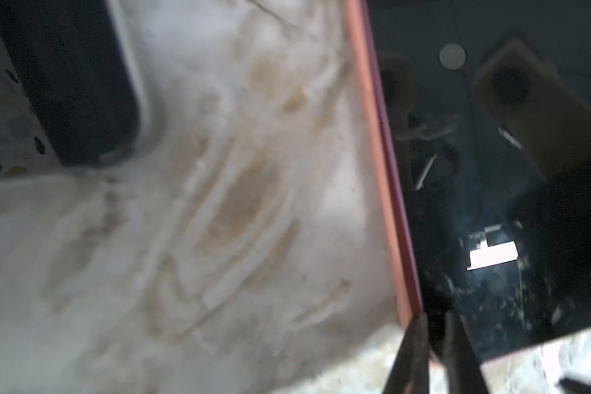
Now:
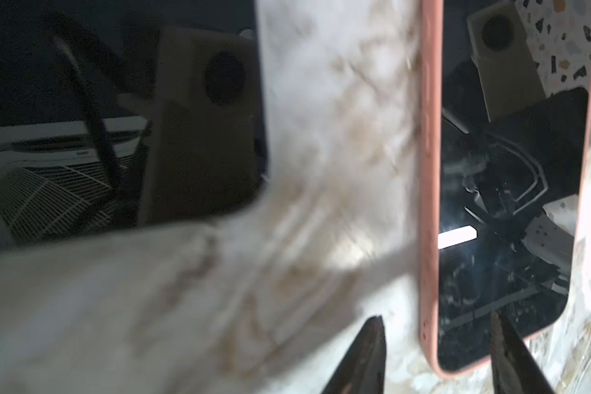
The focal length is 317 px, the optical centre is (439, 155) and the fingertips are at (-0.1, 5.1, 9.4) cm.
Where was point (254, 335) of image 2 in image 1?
[180, 297]
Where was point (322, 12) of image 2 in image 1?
out of view
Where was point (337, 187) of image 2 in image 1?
[249, 138]
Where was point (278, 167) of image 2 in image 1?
[171, 117]
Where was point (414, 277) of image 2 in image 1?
[369, 243]
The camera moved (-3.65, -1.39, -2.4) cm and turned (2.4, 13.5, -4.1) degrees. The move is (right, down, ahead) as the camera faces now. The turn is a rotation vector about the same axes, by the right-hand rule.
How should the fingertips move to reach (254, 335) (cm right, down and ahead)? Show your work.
In image 1: (180, 297)
Lens distortion: small
Without the rotation = (180, 297) rotated by (-2.4, -13.5, 4.1) degrees = (-2, 329)
Shift in x = -2 - 254 = -256 px
Pixels from centre = -2 - 439 = -441 px
Depth = (focal length * move right - pixels from centre * move ahead) / shift = (317 * (-3.65) - (-441) * (-2.4)) / (-256) = (-1157.05 - 1058.4) / (-256) = -2215.45 / (-256) = 8.7 cm
Right of the camera ~ -5.0 cm
Down from the camera ~ 4.6 cm
Offset = (right, down, depth) - fingertips = (-5.0, 4.6, 8.7) - (-0.1, 5.1, 9.4) = (-4.9, -0.5, -0.7) cm
Is that point where the fingertips would close? maybe
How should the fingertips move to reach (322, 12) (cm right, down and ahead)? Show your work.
In image 1: out of view, so can't triangulate
Depth by eye ~ 8.3 cm
Right of the camera ~ -3.0 cm
Down from the camera ~ -3.5 cm
Offset = (right, down, depth) - fingertips = (-3.0, -3.5, 8.3) - (-0.1, 5.1, 9.4) = (-2.9, -8.6, -1.1) cm
Is that point where the fingertips would close? no
